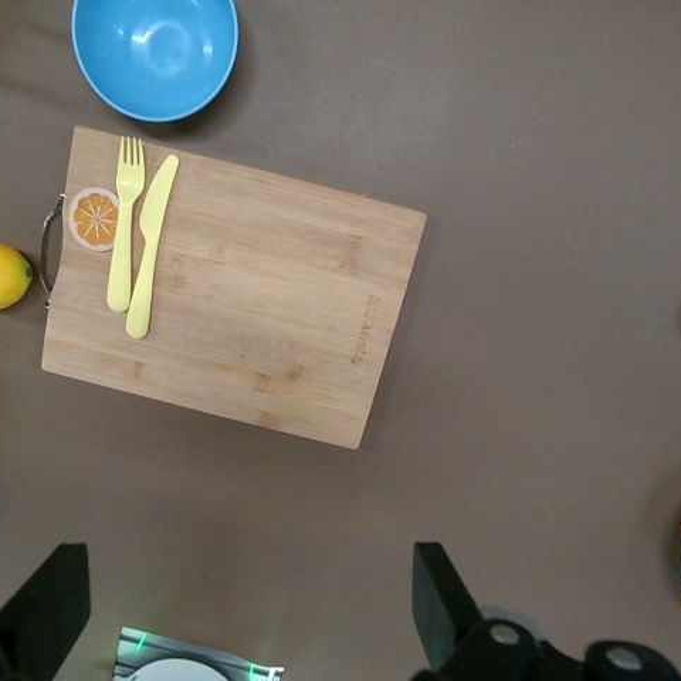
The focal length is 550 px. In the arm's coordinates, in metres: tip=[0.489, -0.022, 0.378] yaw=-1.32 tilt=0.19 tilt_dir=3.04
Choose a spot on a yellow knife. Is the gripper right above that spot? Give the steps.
Yellow knife: at (158, 195)
Spot straight below the gripper: (302, 308)
Error right in the image ~ -0.129 m
Error up in the image ~ 0.105 m
Image right, in the arm's axes = (cos(yaw), sin(yaw)) = (cos(-1.32), sin(-1.32)) = (0.248, -0.969)
Image up, in the arm's axes = (-sin(yaw), cos(yaw)) = (0.969, 0.248)
Move = error right * image right + error up * image up = -0.129 * (0.248, -0.969) + 0.105 * (0.969, 0.248) = (0.070, 0.151) m
Target = tip + move = (0.489, -0.022) + (0.070, 0.151) = (0.559, 0.129) m
Distance to move = sqrt(0.070**2 + 0.151**2) = 0.166 m
Lined up (within 0.02 m)? 0.166 >= 0.02, so no
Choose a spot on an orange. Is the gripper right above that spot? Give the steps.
Orange: at (94, 205)
Spot straight below the gripper: (302, 308)
Error right in the image ~ -0.189 m
Error up in the image ~ 0.098 m
Image right, in the arm's axes = (cos(yaw), sin(yaw)) = (cos(-1.32), sin(-1.32)) = (0.248, -0.969)
Image up, in the arm's axes = (-sin(yaw), cos(yaw)) = (0.969, 0.248)
Move = error right * image right + error up * image up = -0.189 * (0.248, -0.969) + 0.098 * (0.969, 0.248) = (0.048, 0.207) m
Target = tip + move = (0.489, -0.022) + (0.048, 0.207) = (0.537, 0.185) m
Distance to move = sqrt(0.048**2 + 0.207**2) = 0.212 m
Lined up (within 0.02 m)? 0.212 >= 0.02, so no
